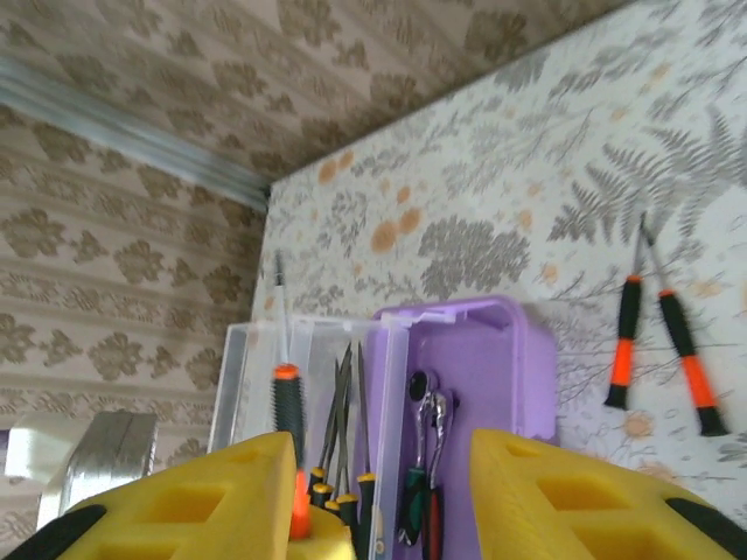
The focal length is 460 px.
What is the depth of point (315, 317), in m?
0.412
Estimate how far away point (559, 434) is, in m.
0.342
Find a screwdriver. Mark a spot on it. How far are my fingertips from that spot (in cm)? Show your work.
Where the fingertips would meet: at (382, 453), depth ≈ 9.3 cm
Screwdriver: at (712, 425), depth ≈ 27.2 cm
Forward = object depth − fingertip depth = 27.2 − 9.3 = 17.9 cm
Right of the fingertips ≈ 20.2 cm
Down from the fingertips ≈ 5.2 cm
Distance = √(forward² + right² + down²) = √(17.9² + 20.2² + 5.2²) = 27.5 cm
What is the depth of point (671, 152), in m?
0.338
